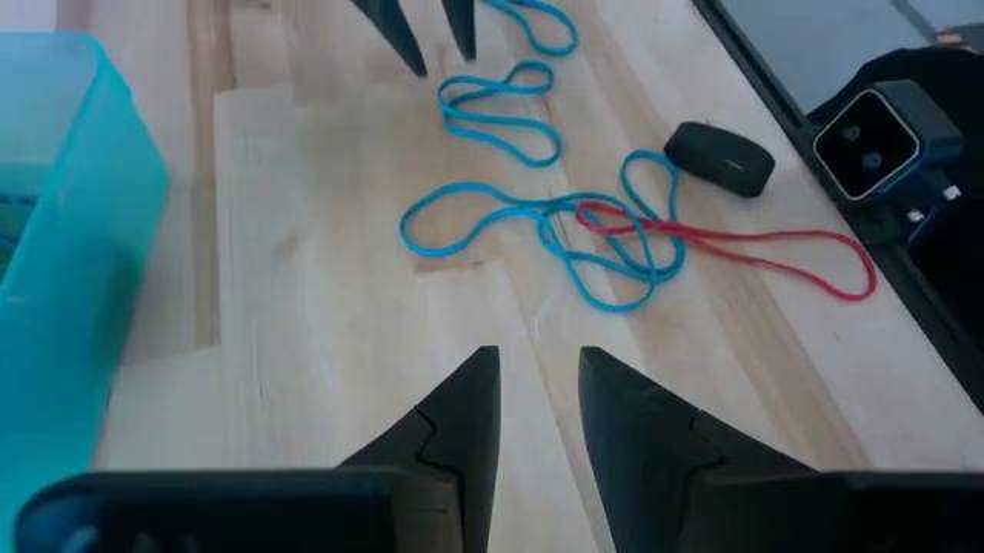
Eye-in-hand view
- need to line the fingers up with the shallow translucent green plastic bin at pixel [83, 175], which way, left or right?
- Confirmed: left.
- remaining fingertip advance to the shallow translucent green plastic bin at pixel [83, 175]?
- The shallow translucent green plastic bin at pixel [83, 175] is 0.089 m ahead.
